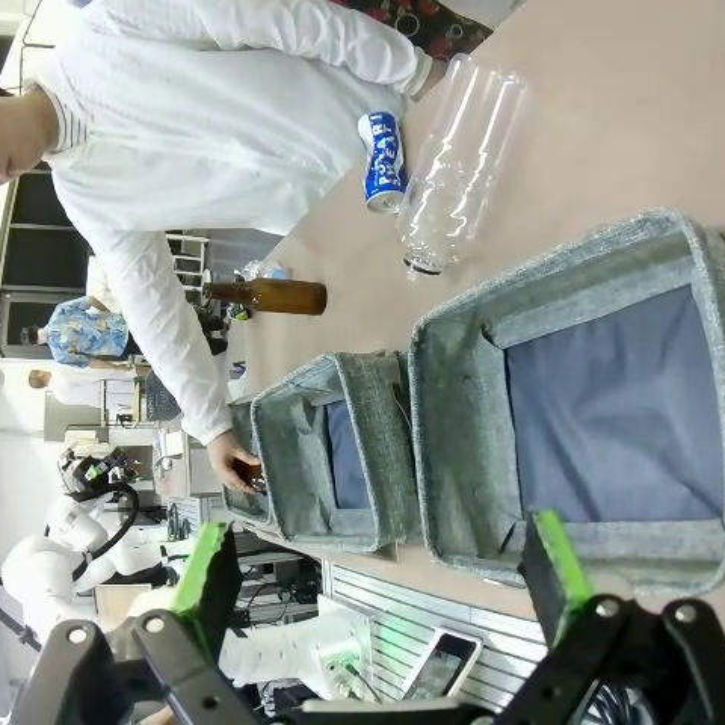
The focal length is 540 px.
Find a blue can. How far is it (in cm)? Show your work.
Position in the image: (384, 159)
Opposite edges: (367, 163), (403, 160)
Apparent size = √((403 - 367)² + (163 - 160)²) = 36 px
True size ≈ 4.5 cm
Distance from the camera = focal length × true size / apparent size = 540 × 4.5 / 36 = 67.5 cm
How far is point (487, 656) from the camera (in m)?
0.686
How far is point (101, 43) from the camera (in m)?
0.592
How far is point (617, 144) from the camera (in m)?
0.381
